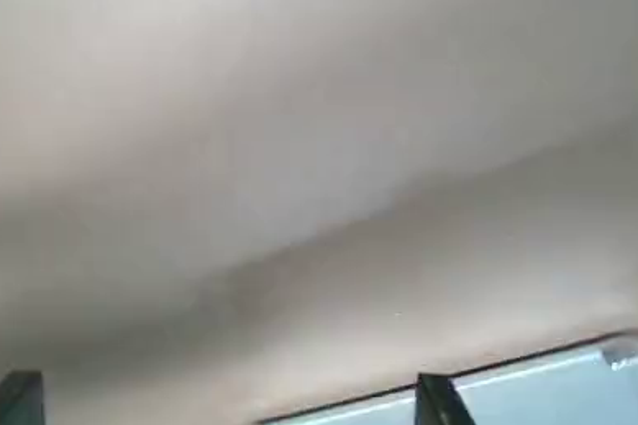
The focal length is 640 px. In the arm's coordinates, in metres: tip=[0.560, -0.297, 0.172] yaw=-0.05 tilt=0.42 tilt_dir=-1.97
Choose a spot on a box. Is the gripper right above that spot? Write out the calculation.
Box: at (543, 422)
Spot straight below the gripper: (307, 109)
Offset right in the image ≈ 0.123 m
Offset up in the image ≈ -0.134 m
Image right, in the arm's axes = (cos(yaw), sin(yaw)) = (cos(-0.05), sin(-0.05)) = (0.999, -0.050)
Image up, in the arm's axes = (-sin(yaw), cos(yaw)) = (0.050, 0.999)
Move = offset right × image right + offset up × image up = 0.123 × (0.999, -0.050) + (-0.134) × (0.050, 0.999) = (0.116, -0.140) m
Goal = tip + move = (0.560, -0.297) + (0.116, -0.140) = (0.676, -0.437) m
Length of the move = √(0.116² + (-0.140)²) = 0.182 m
Lined up (within 0.02 m)? 0.182 ≥ 0.02, so no
